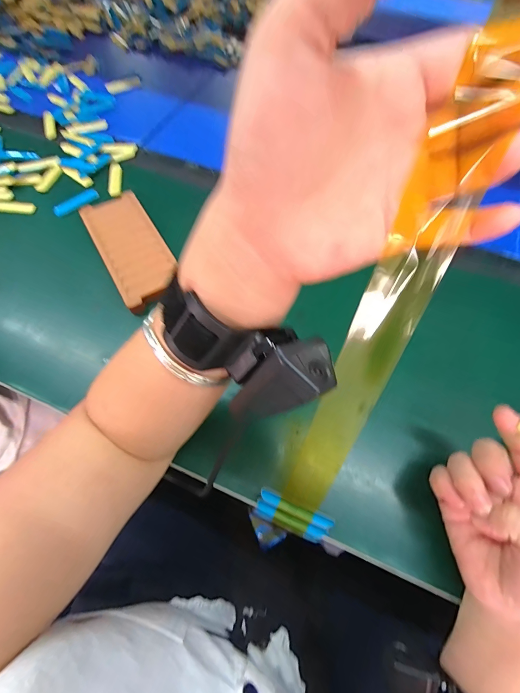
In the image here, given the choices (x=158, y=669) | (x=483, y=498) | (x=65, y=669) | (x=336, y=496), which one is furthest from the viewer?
(x=336, y=496)

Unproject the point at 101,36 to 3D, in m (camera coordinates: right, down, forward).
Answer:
(-0.317, -0.619, 0.628)

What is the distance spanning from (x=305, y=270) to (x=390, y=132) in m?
0.066

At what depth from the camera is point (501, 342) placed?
1.133 ft

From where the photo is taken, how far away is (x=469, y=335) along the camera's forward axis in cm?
34.9

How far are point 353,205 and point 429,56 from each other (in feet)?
0.197

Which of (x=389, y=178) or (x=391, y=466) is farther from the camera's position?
(x=391, y=466)

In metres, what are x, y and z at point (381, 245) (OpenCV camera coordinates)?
(0.057, -0.047, 0.146)

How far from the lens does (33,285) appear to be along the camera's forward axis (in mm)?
403

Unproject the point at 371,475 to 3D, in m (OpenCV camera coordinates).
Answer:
(0.102, 0.117, 0.286)

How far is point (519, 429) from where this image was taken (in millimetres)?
229

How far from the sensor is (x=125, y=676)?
0.175m

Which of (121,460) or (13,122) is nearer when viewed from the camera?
(121,460)

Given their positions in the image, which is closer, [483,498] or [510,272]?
[483,498]

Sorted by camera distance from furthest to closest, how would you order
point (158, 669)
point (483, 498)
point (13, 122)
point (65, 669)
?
point (13, 122) → point (483, 498) → point (158, 669) → point (65, 669)

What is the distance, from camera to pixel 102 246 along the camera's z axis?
38.2 centimetres

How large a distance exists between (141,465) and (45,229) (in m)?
0.365

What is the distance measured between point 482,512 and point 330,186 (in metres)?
0.236

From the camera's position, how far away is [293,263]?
0.133m

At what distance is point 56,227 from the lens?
419mm

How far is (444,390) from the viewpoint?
0.325m

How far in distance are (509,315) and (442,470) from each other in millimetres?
224

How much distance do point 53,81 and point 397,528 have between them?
32.22 inches
